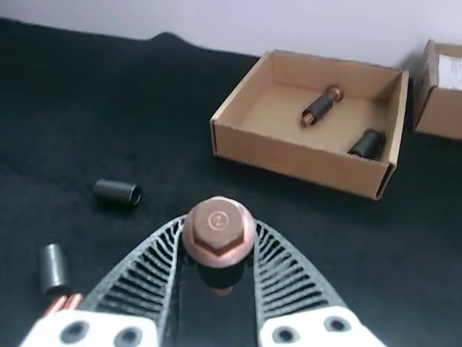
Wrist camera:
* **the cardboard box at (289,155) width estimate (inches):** 6.0
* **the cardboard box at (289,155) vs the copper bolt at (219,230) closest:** copper bolt
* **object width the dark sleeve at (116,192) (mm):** 17
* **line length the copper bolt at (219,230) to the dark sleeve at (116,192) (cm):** 17.6
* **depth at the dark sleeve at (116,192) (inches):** 10.4
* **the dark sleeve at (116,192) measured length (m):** 0.037
